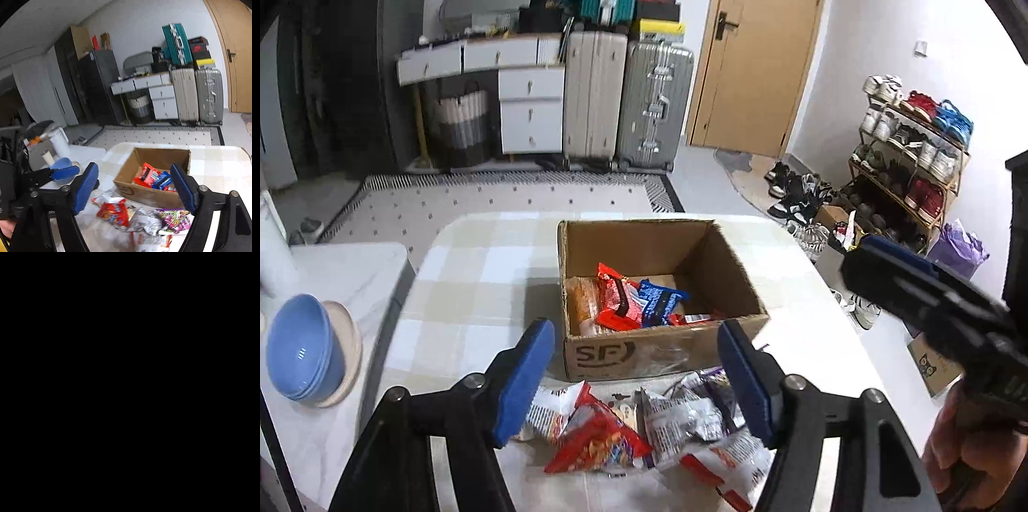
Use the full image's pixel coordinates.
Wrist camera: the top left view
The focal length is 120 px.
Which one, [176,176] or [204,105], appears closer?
[176,176]

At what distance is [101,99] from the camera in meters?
2.159

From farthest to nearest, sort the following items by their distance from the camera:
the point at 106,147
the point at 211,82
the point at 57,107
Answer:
the point at 57,107
the point at 106,147
the point at 211,82

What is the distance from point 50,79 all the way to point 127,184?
375.0 cm

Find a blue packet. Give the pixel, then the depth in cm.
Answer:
(162, 179), 34.0 cm

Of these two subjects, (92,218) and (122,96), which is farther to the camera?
(122,96)

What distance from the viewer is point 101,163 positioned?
0.564 metres

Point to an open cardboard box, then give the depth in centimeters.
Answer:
(148, 194), 25.5 centimeters

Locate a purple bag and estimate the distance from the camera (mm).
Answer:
(175, 221), 190 mm

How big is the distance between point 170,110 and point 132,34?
1.600m

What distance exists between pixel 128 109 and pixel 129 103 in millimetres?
257

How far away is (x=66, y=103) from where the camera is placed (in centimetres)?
292.0

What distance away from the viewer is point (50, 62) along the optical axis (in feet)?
8.218

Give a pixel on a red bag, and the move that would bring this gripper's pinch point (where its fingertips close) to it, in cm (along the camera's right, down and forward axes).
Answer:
(113,211), offset (-4.6, 17.0, 11.8)

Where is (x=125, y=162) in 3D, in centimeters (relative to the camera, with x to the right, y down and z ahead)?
(-0.2, 11.4, 36.4)

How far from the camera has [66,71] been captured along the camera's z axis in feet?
7.828

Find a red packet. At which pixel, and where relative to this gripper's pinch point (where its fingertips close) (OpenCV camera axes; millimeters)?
(145,174), offset (52, 106, 221)

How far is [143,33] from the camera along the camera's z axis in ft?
5.425

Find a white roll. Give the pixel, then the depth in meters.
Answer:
(60, 141), 0.928 meters

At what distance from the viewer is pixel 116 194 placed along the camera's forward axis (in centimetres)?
36.3

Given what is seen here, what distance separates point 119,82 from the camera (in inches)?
71.14

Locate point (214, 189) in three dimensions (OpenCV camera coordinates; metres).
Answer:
(0.267, 0.190, 0.246)

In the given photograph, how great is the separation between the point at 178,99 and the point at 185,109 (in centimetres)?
16.9
